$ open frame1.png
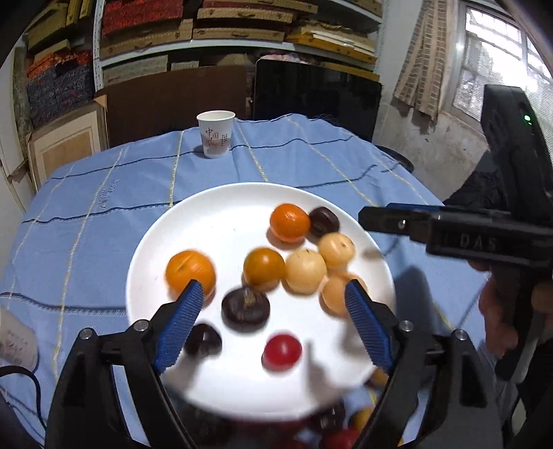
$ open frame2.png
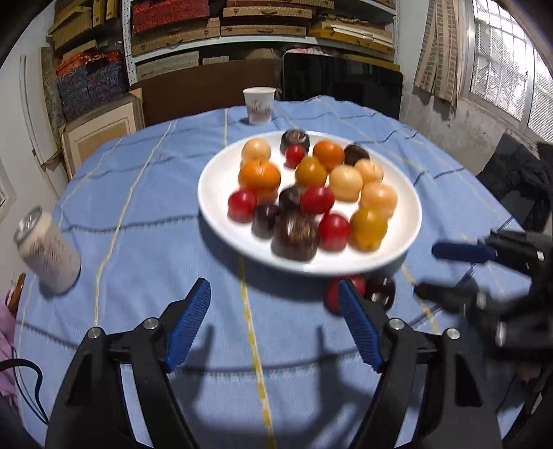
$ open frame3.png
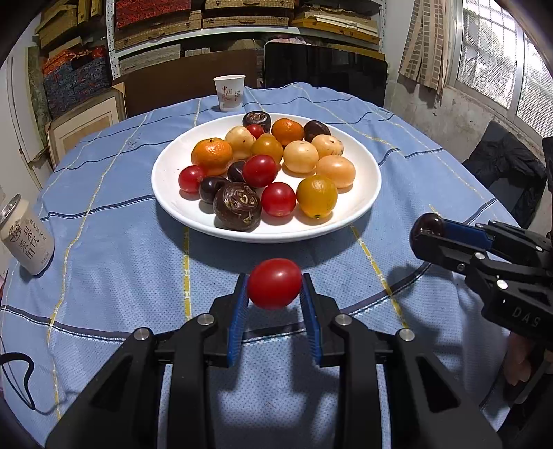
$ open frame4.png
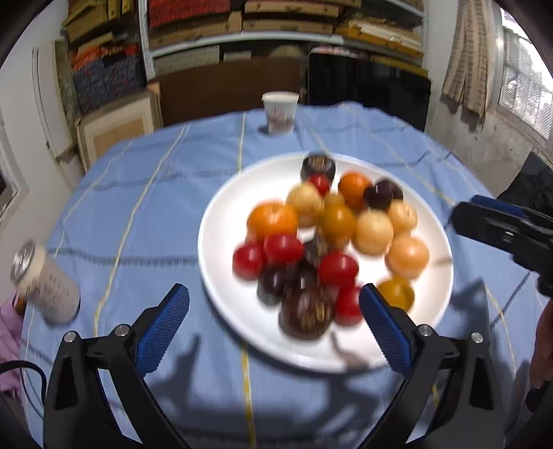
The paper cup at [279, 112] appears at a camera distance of 0.367 metres.
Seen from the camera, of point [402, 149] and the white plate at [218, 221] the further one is point [402, 149].
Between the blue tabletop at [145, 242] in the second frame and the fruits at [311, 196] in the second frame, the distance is 0.182 metres.
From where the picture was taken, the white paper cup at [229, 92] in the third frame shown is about 0.394 metres away.
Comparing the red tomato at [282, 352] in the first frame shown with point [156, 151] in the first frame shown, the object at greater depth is point [156, 151] in the first frame shown.
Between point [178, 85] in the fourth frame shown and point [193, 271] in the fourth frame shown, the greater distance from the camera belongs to point [178, 85] in the fourth frame shown.
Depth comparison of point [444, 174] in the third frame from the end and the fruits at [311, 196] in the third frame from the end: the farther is point [444, 174] in the third frame from the end.
